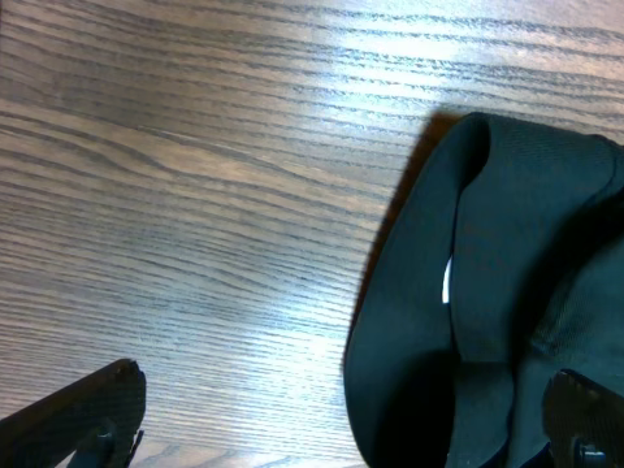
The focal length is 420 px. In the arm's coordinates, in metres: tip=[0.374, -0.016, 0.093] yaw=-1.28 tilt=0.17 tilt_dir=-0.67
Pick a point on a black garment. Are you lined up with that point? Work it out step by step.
Black garment: pixel (607, 278)
Where the gripper would land: (315, 232)
Gap right in the image ≈ 0.125 m
Gap up in the image ≈ -0.016 m
Image right, in the arm's axes = (cos(yaw), sin(yaw)) = (cos(-1.28), sin(-1.28)) = (0.287, -0.958)
Image up, in the arm's axes = (-sin(yaw), cos(yaw)) = (0.958, 0.287)
Move = gap right × image right + gap up × image up = 0.125 × (0.287, -0.958) + (-0.016) × (0.958, 0.287) = (0.021, -0.124) m
Goal = tip + move = (0.374, -0.016) + (0.021, -0.124) = (0.395, -0.140) m
Length of the move = √(0.021² + (-0.124)²) = 0.126 m
Lined up (within 0.02 m)? 0.126 ≥ 0.02, so no
